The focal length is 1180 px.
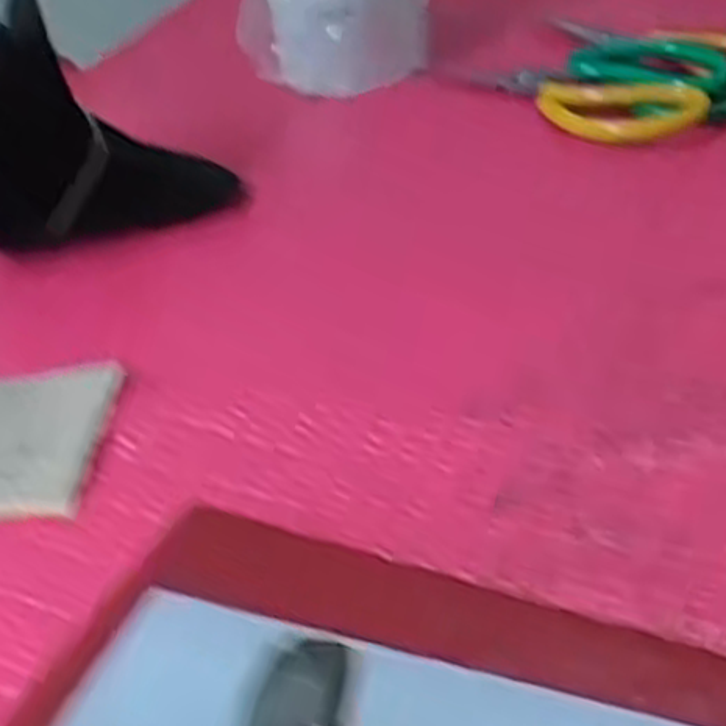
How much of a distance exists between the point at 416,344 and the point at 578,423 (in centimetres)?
8.1

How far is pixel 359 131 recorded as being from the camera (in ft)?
2.42

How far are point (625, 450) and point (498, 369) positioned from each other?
0.224 feet

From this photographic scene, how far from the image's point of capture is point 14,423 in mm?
506

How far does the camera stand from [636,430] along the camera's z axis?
0.47 metres

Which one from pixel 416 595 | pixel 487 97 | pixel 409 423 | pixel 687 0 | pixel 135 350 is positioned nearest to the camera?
pixel 416 595

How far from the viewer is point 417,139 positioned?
0.71m

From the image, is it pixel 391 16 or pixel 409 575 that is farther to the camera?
pixel 391 16

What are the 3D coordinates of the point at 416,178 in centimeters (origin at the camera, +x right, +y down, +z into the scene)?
(3.2, -11.0, 71.1)

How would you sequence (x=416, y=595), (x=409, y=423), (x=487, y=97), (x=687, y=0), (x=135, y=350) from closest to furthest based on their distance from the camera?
(x=416, y=595)
(x=409, y=423)
(x=135, y=350)
(x=487, y=97)
(x=687, y=0)

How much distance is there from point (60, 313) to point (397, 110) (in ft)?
0.83

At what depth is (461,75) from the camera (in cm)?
73.2

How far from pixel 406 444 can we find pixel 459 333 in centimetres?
6.1

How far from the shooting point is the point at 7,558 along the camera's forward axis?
45.2 centimetres

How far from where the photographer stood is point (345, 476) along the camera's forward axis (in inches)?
18.65

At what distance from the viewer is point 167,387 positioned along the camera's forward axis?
52.5 cm

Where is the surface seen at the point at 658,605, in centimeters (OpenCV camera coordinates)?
(10.1, 8.3, 39.7)

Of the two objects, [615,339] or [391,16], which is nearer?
[615,339]

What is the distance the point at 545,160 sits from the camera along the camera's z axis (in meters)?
0.66

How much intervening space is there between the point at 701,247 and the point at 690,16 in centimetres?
34.7

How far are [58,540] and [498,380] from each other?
19.0 cm

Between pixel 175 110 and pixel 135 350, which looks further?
pixel 175 110

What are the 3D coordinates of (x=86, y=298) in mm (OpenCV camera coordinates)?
(-136, -31, 587)
